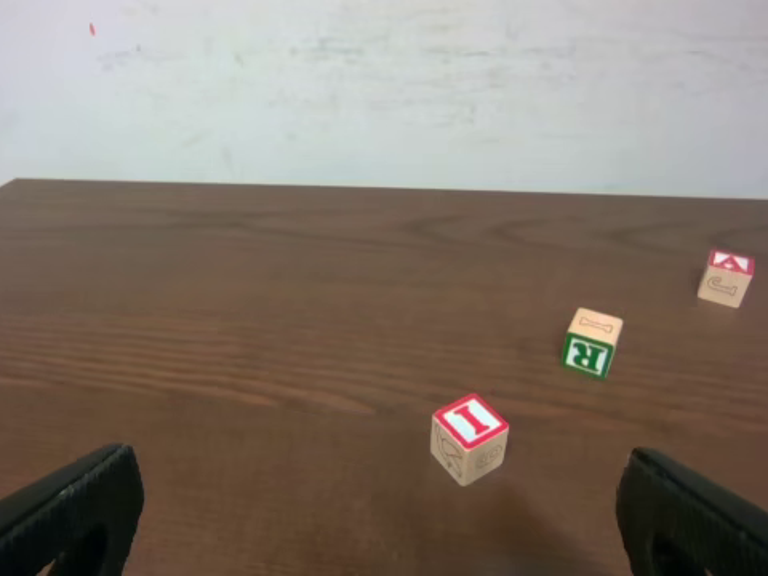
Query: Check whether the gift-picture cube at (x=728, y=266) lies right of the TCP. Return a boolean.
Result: True
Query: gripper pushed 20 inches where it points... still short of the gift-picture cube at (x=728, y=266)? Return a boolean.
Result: False
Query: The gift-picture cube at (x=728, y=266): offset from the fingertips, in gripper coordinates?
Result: Right 10.5 inches, then down 3.3 inches, then forward 11.3 inches
